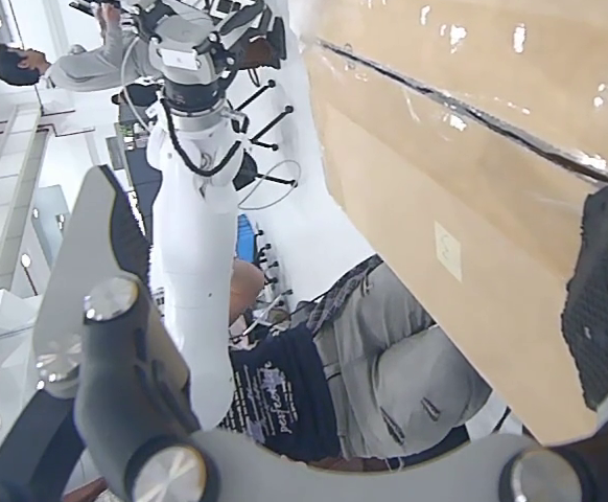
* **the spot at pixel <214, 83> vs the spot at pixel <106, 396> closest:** spot at pixel <106, 396>
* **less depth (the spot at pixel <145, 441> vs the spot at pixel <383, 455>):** spot at pixel <145, 441>
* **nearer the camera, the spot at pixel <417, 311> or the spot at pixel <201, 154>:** spot at pixel <201, 154>
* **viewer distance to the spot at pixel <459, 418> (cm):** 100.2
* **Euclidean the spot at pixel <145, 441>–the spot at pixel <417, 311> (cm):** 99.5
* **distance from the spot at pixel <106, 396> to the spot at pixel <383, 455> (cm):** 112.0
